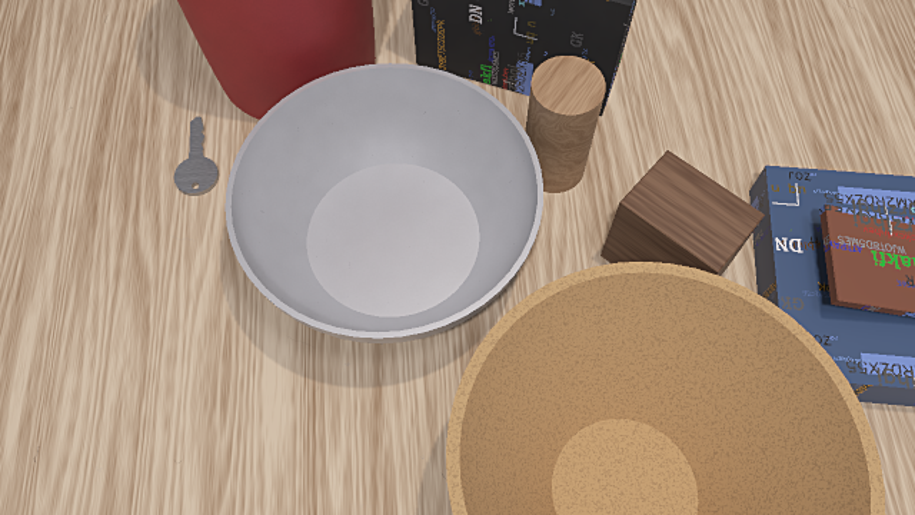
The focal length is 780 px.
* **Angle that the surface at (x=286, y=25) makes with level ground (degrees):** 89°
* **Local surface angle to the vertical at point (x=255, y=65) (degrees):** 2°
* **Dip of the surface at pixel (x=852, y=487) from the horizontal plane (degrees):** 66°
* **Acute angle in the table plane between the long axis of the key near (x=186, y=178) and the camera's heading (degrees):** 22°
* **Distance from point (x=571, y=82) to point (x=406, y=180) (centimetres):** 10.3cm
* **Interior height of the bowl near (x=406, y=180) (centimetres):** 4.7cm
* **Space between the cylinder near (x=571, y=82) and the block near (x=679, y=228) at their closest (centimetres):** 3.5cm
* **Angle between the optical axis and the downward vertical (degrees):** 26°
